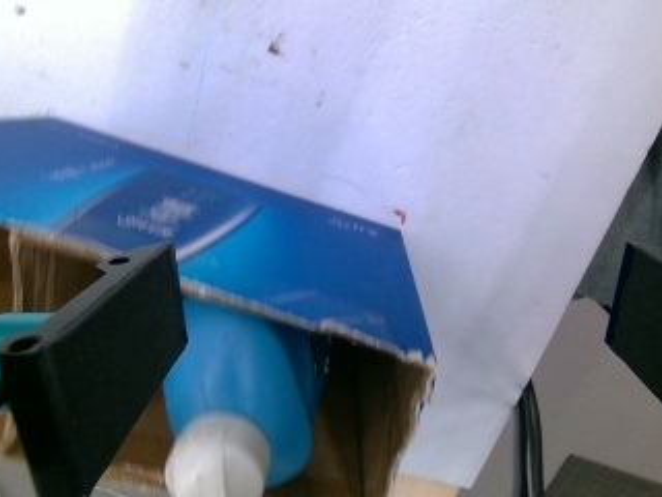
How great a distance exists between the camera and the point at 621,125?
0.940 feet

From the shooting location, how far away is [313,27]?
0.277 metres

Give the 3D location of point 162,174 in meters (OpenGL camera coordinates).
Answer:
(-0.094, 0.041, -0.256)

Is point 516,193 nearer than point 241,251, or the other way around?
point 241,251

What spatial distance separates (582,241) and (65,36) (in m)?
0.370

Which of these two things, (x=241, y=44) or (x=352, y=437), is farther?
(x=241, y=44)

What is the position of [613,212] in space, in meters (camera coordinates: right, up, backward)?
(0.200, 0.026, -0.306)

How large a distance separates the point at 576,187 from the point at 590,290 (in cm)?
17.1

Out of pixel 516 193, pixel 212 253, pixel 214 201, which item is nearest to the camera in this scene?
pixel 212 253

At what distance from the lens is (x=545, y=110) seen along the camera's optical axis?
28.6 cm

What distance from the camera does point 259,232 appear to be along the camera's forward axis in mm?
225

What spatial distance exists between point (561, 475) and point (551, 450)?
0.095m

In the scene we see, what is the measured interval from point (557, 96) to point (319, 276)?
0.676 feet

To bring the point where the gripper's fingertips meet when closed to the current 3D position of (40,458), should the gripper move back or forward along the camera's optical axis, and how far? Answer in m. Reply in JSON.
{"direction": "back", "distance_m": 0.050}

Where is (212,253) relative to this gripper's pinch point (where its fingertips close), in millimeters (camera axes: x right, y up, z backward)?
(-64, 5, -72)

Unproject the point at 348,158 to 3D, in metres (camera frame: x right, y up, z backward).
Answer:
(0.012, 0.061, -0.303)

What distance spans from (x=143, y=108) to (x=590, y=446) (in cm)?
132.8

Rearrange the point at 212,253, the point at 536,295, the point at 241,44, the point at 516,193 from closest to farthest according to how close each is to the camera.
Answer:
the point at 212,253, the point at 241,44, the point at 516,193, the point at 536,295

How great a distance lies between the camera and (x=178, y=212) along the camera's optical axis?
0.702ft

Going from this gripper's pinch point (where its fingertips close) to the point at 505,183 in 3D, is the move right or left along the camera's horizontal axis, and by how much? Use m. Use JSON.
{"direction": "right", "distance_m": 0.104}

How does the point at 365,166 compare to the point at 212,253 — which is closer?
the point at 212,253

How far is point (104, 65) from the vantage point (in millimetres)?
291

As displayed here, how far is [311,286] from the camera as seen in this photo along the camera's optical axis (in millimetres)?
186

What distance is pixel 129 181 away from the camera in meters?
0.230

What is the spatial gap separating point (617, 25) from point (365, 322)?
25.3 cm

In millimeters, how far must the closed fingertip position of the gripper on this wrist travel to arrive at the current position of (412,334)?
70

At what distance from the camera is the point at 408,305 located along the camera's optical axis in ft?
0.659
